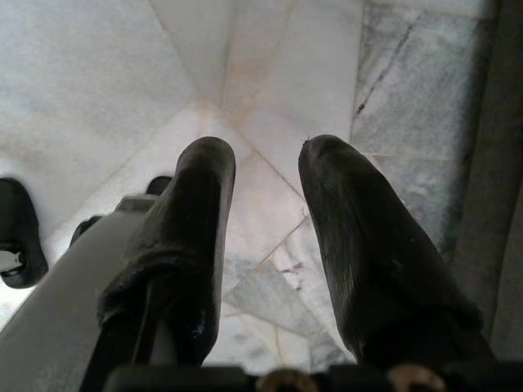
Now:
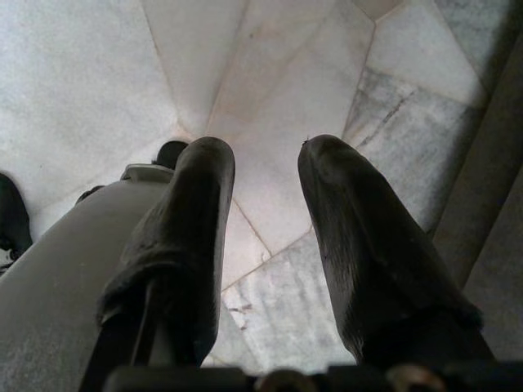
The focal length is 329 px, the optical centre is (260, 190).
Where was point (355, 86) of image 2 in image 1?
[361, 23]
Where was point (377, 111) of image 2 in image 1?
[387, 43]
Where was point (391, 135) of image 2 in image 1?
[407, 65]
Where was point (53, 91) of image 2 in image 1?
[74, 85]
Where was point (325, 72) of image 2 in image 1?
[328, 14]
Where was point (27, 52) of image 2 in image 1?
[44, 53]
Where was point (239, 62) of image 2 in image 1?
[243, 21]
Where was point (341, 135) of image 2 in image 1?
[355, 76]
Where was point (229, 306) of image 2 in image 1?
[280, 268]
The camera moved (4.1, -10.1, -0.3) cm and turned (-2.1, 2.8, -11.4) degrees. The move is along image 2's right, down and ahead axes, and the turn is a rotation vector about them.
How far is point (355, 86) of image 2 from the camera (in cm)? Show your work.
Same point in image 1: (361, 23)
Lens distortion: small
Corrected for the turn = (361, 23) rotated by (2.1, -2.8, 11.4) degrees = (377, 32)
Disparity in y = 32 − 86 = -54 px
Pixels from centre = 32 − 190 = -158 px
Depth = (focal length × move down − pixels from centre × move ahead) ÷ disparity = (329 × (-10.1) − (-158) × (-0.3)) ÷ (-54) = (-3322.9 − 47.4) ÷ (-54) = -3370.3 ÷ (-54) = 62.4 cm
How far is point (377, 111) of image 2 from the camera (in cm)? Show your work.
Same point in image 1: (387, 43)
Lens distortion: small
Corrected for the turn = (387, 43) rotated by (2.1, -2.8, 11.4) degrees = (398, 58)
Disparity in y = 58 − 111 = -53 px
Pixels from centre = 58 − 190 = -132 px
Depth = (focal length × move down − pixels from centre × move ahead) ÷ disparity = (329 × (-10.1) − (-132) × (-0.3)) ÷ (-53) = (-3322.9 − 39.6) ÷ (-53) = -3362.5 ÷ (-53) = 63.4 cm
